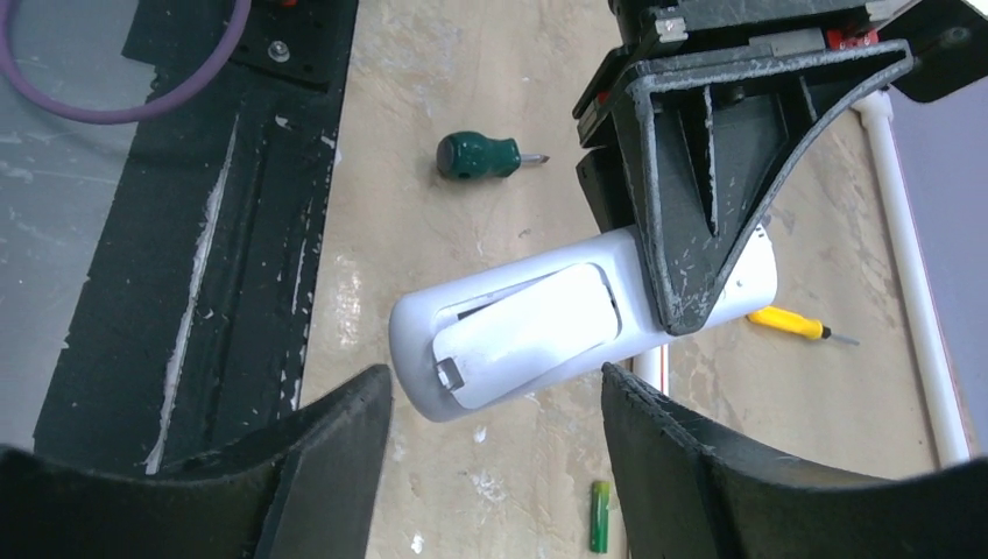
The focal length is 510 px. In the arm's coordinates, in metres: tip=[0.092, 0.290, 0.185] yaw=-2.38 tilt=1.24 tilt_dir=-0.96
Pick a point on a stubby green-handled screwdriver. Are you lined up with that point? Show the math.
Stubby green-handled screwdriver: at (474, 156)
Going straight down, the gripper lands at: (482, 383)
Error right in the picture ~ 0.039 m
Error up in the picture ~ 0.181 m
Picture right, in the arm's axes = (cos(yaw), sin(yaw)) = (cos(-2.38), sin(-2.38)) = (-0.724, -0.690)
Picture up, in the arm's axes = (-sin(yaw), cos(yaw)) = (0.690, -0.724)
Move = error right * picture right + error up * picture up = 0.039 * (-0.724, -0.690) + 0.181 * (0.690, -0.724) = (0.097, -0.158) m
New position = tip + move = (0.092, 0.290) + (0.097, -0.158) = (0.189, 0.132) m
Distance to move = sqrt(0.097**2 + (-0.158)**2) = 0.185 m
Lined up (within 0.02 m)? 0.185 >= 0.02, so no
